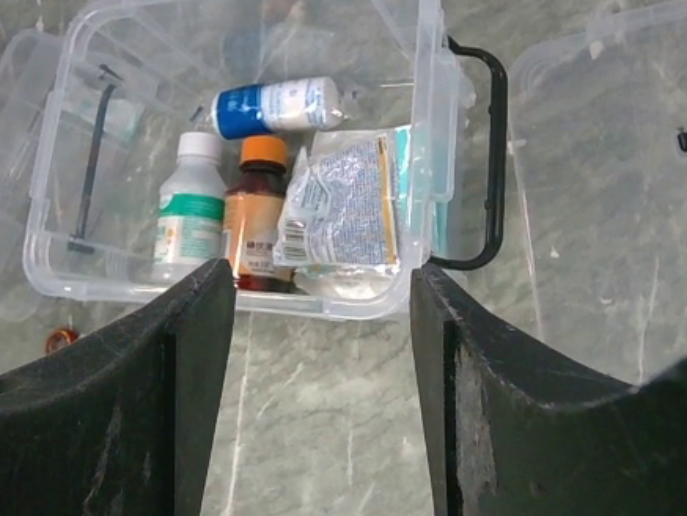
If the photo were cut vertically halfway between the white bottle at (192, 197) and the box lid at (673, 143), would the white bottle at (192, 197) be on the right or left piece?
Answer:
left
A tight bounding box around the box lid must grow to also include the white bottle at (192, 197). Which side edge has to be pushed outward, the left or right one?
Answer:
left
